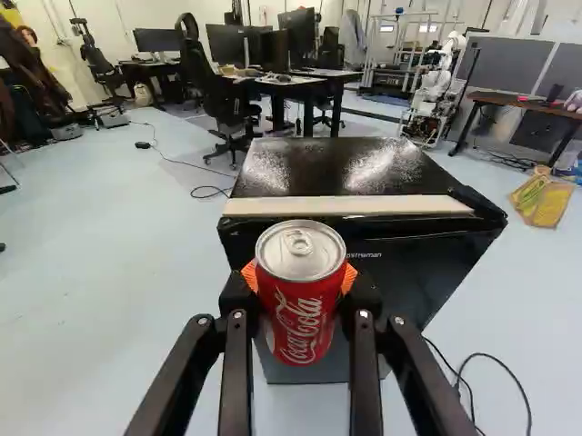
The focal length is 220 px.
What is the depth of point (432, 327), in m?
1.027
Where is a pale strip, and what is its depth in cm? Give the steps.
Pixel: (356, 204)
Edges: (225, 206), (463, 204)
Span in pixels = √((463 − 225)² + (206 − 204)²) = 238 px
True span ≈ 41.9 cm
Depth = focal length × true span / span in pixels = 220 × 41.9 / 238 = 38.7 cm
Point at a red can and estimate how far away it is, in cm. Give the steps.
Pixel: (300, 253)
Edges: (258, 292), (339, 292)
Span in pixels = 339 − 258 = 81 px
True span ≈ 5.1 cm
Depth = focal length × true span / span in pixels = 220 × 5.1 / 81 = 13.9 cm
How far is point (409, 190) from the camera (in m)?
0.421
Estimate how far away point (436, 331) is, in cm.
101.4
